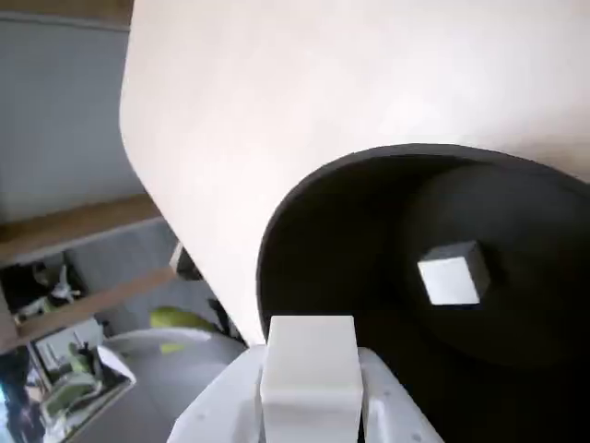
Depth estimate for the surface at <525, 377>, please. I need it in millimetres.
163
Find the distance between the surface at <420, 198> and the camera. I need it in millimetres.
180
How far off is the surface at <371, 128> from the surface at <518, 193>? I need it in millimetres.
81
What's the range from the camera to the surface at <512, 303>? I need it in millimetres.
165
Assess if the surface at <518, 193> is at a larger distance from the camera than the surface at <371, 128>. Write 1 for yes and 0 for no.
0
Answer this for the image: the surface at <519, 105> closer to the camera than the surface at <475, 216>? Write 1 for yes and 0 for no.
1
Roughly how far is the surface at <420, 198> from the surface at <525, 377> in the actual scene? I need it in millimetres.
105
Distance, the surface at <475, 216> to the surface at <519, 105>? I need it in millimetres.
53
